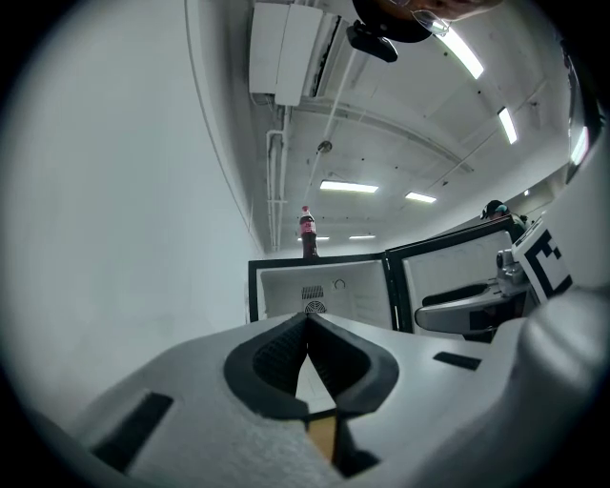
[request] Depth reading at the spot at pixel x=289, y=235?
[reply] Roughly 6.18 m.
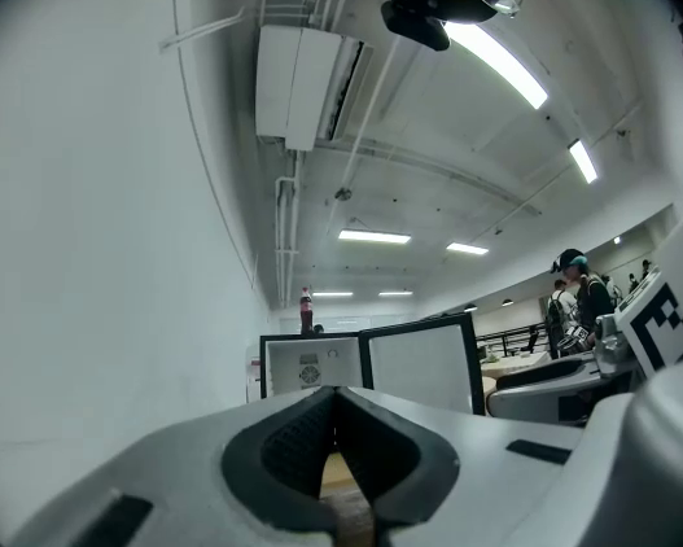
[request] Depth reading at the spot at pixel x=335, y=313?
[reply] Roughly 6.22 m.
